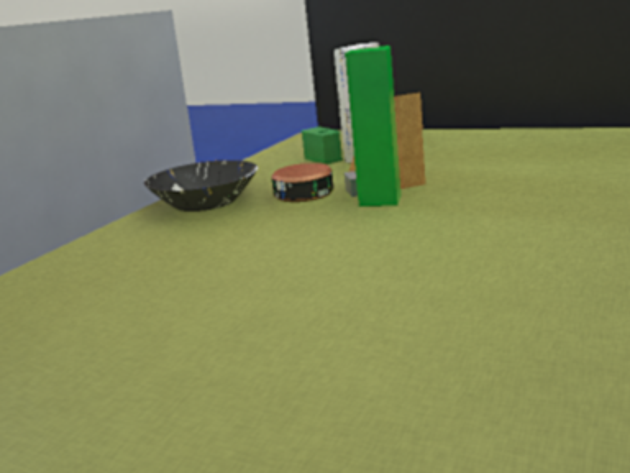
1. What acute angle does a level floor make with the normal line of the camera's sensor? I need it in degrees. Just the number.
20
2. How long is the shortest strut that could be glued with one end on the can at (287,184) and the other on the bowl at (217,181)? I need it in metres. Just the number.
0.022
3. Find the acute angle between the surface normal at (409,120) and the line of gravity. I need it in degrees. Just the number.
90
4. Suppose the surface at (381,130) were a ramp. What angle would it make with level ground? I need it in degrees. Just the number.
90
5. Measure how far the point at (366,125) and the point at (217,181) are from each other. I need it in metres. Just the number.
0.283
